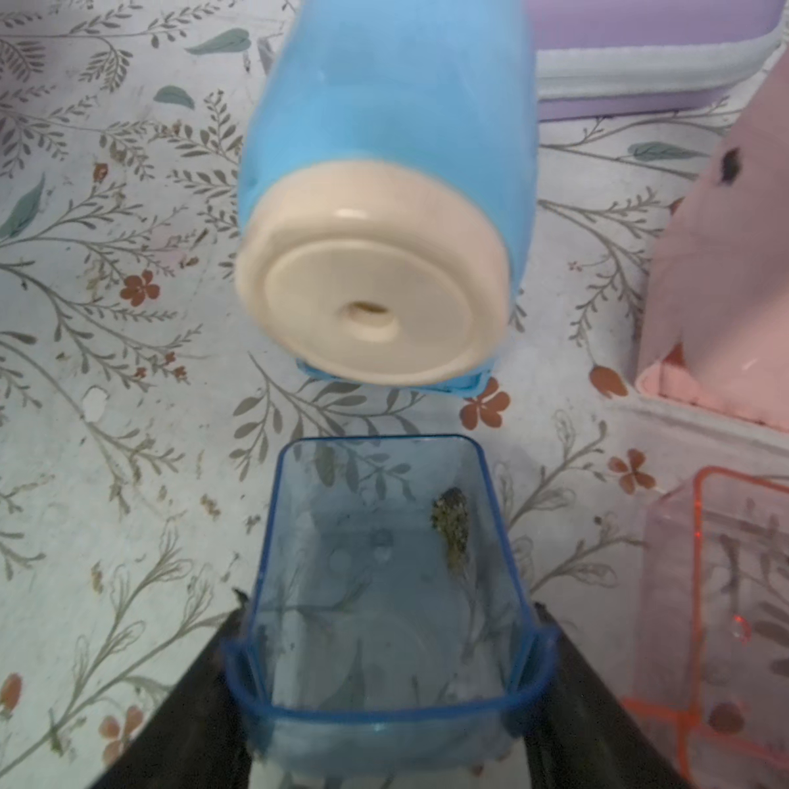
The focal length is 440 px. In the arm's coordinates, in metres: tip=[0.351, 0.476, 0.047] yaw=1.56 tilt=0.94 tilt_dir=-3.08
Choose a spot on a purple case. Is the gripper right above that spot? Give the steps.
Purple case: at (651, 68)
Spot straight below the gripper: (398, 637)
Error right in the image ≈ 0.093 m
Error up in the image ≈ 0.172 m
Image right, in the arm's axes = (cos(yaw), sin(yaw)) = (cos(1.56), sin(1.56)) = (0.011, 1.000)
Image up, in the arm's axes = (-sin(yaw), cos(yaw)) = (-1.000, 0.011)
Move = error right × image right + error up × image up = 0.093 × (0.011, 1.000) + 0.172 × (-1.000, 0.011) = (-0.171, 0.095) m
New position = tip + move = (0.351, 0.476) + (-0.171, 0.095) = (0.180, 0.571) m
Length of the move = √((-0.171)² + 0.095²) = 0.196 m
Lined up (within 0.02 m)? 0.196 ≥ 0.02, so no
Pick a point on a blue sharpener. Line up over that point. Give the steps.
Blue sharpener: at (382, 198)
Spot straight below the gripper: (398, 637)
Error right in the image ≈ 0.003 m
Error up in the image ≈ 0.053 m
Image right, in the arm's axes = (cos(yaw), sin(yaw)) = (cos(1.56), sin(1.56)) = (0.011, 1.000)
Image up, in the arm's axes = (-sin(yaw), cos(yaw)) = (-1.000, 0.011)
Move = error right × image right + error up × image up = 0.003 × (0.011, 1.000) + 0.053 × (-1.000, 0.011) = (-0.053, 0.004) m
New position = tip + move = (0.351, 0.476) + (-0.053, 0.004) = (0.298, 0.480) m
Length of the move = √((-0.053)² + 0.004²) = 0.053 m
Lined up before the move (within 0.02 m)? 0.053 ≥ 0.02, so no
